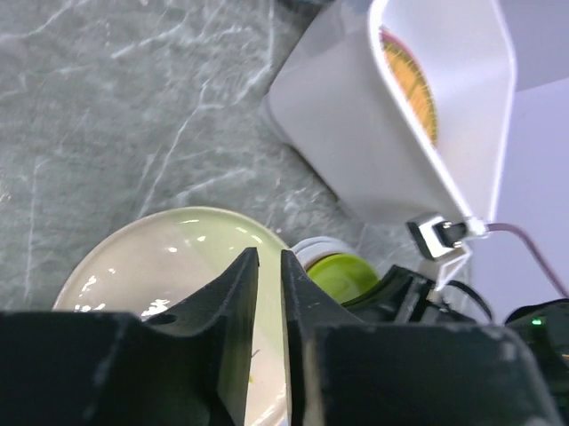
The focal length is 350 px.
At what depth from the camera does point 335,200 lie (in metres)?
0.469

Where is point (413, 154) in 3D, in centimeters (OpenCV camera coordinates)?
(11.5, -5.3, 30.5)

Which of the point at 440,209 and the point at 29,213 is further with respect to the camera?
the point at 440,209

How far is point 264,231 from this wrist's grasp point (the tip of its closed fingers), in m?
0.159

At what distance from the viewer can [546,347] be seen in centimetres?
23.5

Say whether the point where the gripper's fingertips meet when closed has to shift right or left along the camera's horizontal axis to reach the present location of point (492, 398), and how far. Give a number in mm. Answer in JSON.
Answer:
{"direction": "right", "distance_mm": 24}

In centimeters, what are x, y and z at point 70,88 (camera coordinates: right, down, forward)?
(-16.3, -9.7, 26.3)

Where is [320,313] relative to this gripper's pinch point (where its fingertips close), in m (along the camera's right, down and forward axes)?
(0.015, 0.005, -0.068)

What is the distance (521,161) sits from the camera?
2.574 feet

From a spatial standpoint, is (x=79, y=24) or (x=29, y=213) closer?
(x=29, y=213)

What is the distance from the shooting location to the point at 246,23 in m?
0.387

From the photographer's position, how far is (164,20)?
320 millimetres

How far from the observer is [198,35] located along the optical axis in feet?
1.128

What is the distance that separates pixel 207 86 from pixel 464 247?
29.0cm

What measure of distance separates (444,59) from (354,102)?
0.361m

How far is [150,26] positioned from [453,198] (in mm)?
320

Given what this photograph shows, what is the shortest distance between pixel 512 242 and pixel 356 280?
57.6cm

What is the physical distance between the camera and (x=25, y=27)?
0.247 meters

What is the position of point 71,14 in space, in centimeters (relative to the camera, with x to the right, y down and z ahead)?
(-16.5, -15.7, 26.8)

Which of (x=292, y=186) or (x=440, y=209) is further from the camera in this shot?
(x=292, y=186)

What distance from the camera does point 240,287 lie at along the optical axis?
3.88 inches

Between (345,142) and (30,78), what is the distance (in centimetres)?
26.2

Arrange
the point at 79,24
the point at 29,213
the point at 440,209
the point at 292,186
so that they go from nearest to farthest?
the point at 29,213, the point at 79,24, the point at 440,209, the point at 292,186

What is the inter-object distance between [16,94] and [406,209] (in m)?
0.362

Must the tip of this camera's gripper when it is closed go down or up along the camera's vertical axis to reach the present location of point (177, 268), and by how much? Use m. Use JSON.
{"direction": "down", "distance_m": 0.026}

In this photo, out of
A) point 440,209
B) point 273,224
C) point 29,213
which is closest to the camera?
point 29,213

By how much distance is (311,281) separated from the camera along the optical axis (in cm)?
10.3
